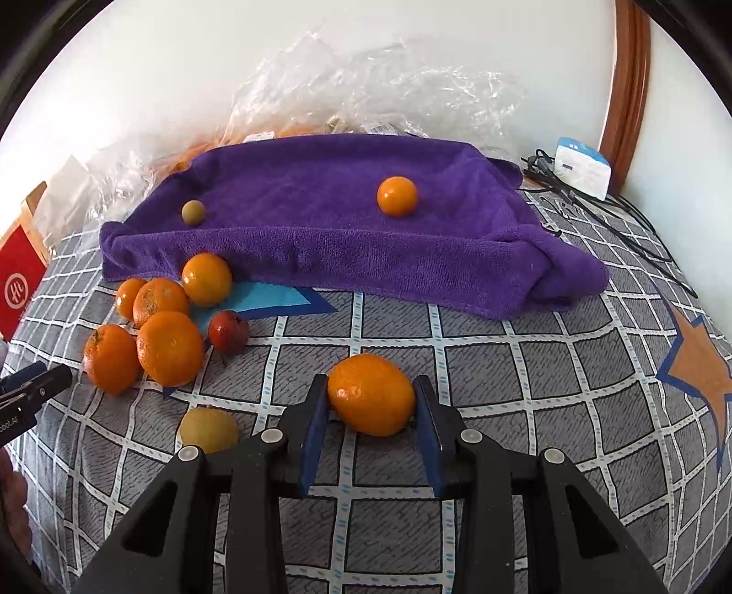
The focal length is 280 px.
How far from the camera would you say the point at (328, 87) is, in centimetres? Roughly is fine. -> Roughly 31 centimetres
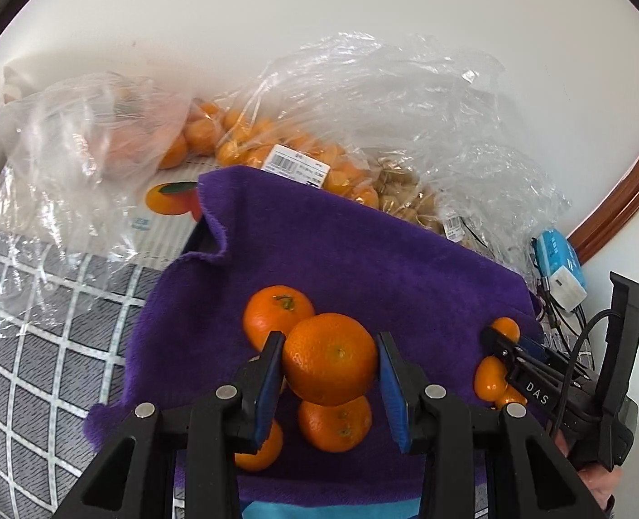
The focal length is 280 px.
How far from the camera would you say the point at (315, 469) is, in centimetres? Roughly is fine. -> Roughly 13 centimetres
